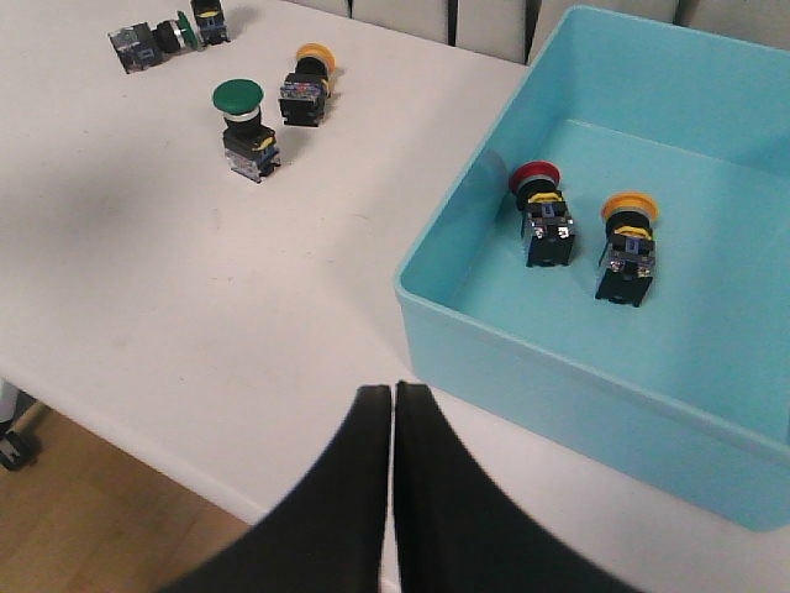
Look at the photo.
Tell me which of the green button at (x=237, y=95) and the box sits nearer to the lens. the box
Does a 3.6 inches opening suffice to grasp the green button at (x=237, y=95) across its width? yes
